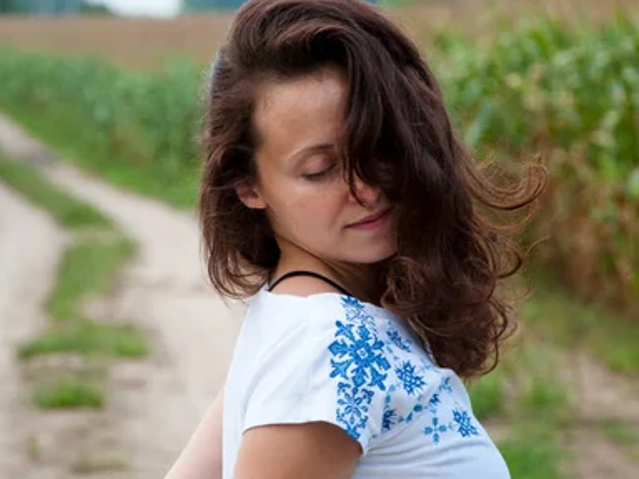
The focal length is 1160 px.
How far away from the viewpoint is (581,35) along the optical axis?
7717 millimetres

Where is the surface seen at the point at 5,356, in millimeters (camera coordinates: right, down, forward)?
(-1659, 620, 6201)

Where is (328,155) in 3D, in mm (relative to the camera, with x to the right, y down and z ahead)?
(11, -99, 1366)

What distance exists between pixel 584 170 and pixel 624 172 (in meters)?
0.55

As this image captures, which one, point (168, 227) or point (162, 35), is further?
point (162, 35)

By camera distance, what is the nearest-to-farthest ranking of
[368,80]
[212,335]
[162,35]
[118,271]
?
[368,80] → [212,335] → [118,271] → [162,35]

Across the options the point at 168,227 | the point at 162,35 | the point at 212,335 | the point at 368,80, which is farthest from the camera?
the point at 162,35

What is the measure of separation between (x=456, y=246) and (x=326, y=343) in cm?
30

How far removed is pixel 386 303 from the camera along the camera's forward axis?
139 cm

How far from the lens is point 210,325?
7.05m

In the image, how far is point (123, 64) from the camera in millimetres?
22851

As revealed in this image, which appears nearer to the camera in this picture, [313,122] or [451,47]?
[313,122]

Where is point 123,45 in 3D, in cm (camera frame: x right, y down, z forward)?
(-468, -464, 2775)

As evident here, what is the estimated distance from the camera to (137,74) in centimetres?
1919

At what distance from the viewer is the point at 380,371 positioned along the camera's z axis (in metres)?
1.27

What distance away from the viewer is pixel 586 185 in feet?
23.0

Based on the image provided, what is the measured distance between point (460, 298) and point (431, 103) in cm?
25

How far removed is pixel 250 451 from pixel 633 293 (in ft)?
18.9

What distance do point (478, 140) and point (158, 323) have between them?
94.8 inches

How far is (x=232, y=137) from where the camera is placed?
144 cm

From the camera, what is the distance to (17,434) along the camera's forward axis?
496 cm

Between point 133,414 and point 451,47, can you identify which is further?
point 451,47

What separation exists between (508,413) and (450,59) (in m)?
4.60
